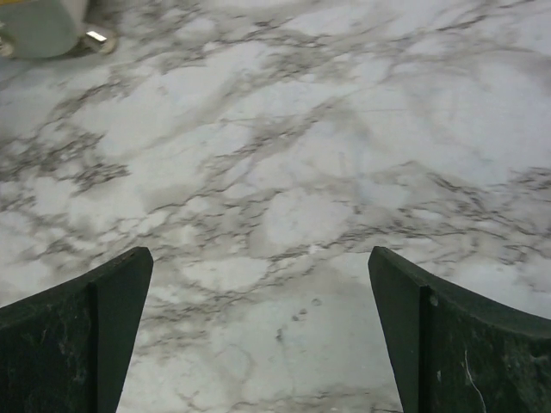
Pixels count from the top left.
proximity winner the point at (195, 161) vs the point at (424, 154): The point at (424, 154)
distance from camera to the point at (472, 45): 256 mm
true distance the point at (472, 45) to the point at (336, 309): 205 mm
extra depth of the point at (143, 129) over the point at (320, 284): 87 mm
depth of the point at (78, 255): 348 mm
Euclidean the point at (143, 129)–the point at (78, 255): 133 mm
